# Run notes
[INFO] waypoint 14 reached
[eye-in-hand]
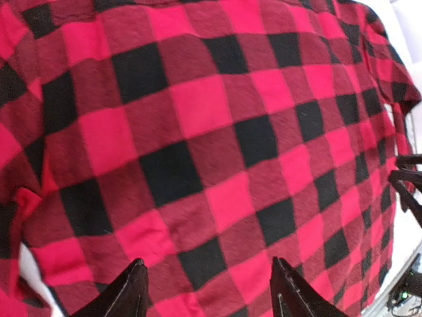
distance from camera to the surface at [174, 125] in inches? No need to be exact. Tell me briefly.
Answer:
Depth: 6 inches.
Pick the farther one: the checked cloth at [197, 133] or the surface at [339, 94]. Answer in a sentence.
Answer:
That's the surface at [339, 94].
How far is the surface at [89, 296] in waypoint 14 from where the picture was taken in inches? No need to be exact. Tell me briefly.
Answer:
Looks like 5 inches.
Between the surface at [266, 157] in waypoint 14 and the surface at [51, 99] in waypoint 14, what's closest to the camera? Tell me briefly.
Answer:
Looks like the surface at [51, 99] in waypoint 14.
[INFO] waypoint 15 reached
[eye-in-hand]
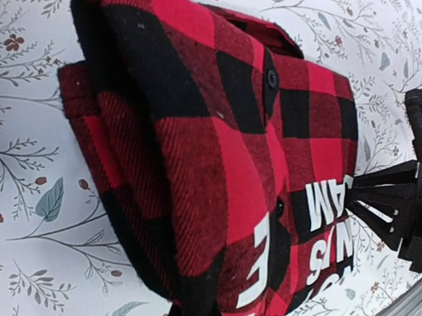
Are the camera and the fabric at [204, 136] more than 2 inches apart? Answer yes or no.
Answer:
yes
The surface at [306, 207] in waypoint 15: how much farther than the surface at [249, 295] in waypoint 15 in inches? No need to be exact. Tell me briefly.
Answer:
Roughly 4 inches farther from the camera.
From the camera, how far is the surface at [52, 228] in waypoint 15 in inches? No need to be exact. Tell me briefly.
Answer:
Estimated at 7 inches.
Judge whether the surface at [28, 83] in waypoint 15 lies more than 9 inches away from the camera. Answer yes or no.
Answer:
no
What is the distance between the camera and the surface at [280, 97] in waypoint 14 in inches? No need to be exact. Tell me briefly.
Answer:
Close to 8 inches.
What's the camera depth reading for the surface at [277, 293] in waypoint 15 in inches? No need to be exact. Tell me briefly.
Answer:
Around 7 inches.
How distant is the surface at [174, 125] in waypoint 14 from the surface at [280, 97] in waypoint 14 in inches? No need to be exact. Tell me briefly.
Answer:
Around 4 inches.
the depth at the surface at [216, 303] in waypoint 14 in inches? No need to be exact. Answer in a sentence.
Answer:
Its depth is about 7 inches.
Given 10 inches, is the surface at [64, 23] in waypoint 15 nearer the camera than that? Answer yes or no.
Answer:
yes
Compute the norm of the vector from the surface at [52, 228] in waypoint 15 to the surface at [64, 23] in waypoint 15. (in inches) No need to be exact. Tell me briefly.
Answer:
Around 6 inches, point to point.
